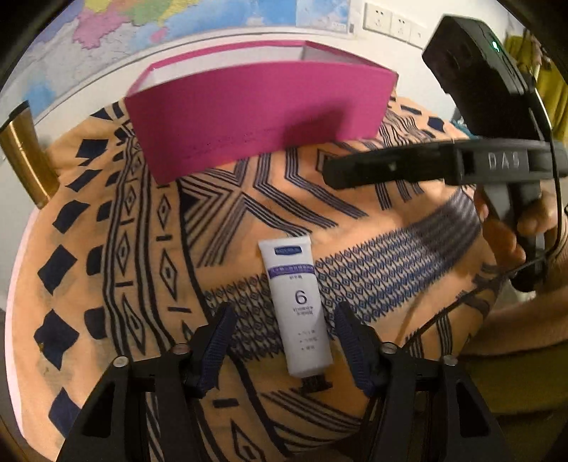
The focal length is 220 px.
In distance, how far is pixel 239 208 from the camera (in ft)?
0.58

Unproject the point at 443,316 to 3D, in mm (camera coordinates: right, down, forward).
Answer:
(119, 50, 128)

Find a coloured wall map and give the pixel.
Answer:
(160, 17)

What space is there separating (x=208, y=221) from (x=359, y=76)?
21.5 centimetres

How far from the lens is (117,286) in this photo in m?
0.13

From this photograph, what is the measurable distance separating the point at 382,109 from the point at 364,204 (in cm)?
15.5

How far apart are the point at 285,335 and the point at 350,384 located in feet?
0.17

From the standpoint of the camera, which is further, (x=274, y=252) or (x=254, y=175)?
(x=254, y=175)

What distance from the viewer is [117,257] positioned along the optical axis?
0.484ft

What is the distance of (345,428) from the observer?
9.1 centimetres

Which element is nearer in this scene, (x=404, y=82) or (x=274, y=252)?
(x=274, y=252)

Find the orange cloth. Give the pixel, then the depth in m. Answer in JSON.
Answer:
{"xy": [106, 248], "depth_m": 0.151}

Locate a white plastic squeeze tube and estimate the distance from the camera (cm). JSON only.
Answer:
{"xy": [297, 304], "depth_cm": 11.9}

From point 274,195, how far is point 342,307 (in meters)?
0.12

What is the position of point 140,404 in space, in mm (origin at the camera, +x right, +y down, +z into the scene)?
(-53, 57, 52)

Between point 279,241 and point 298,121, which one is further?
point 298,121

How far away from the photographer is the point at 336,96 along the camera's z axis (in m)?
0.19

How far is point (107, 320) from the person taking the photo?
116 millimetres

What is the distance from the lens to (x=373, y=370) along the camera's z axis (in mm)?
65

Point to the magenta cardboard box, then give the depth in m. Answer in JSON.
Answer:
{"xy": [255, 109], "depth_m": 0.173}

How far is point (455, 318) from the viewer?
12.6cm

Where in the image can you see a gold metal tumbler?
[26, 160]
